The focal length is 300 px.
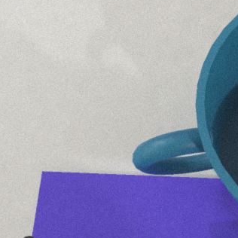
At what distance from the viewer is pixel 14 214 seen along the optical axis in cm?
23.3

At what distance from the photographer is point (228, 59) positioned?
0.12m

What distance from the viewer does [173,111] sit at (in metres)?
0.21

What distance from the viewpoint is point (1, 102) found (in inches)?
10.58

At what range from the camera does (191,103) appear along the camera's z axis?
20.4 centimetres

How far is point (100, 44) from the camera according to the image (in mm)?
247

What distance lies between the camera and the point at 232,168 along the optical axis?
176 millimetres

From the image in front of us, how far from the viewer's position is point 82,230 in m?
0.21

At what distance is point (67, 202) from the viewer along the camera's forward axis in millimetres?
217
